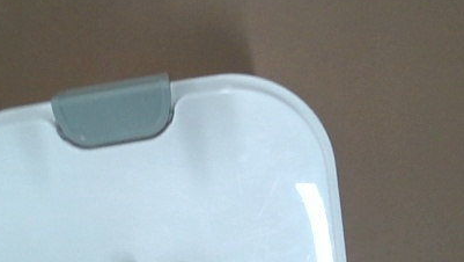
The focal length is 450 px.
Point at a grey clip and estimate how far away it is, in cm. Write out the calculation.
Location: (110, 114)
Edges: (57, 123), (171, 103)
Apparent size = √((171 - 57)² + (123 - 103)²) = 116 px
True size ≈ 6.2 cm
Distance = focal length · true size / apparent size = 450 · 6.2 / 116 = 24.1 cm
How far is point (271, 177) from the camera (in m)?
0.251
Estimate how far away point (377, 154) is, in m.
0.407
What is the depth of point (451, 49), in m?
0.390
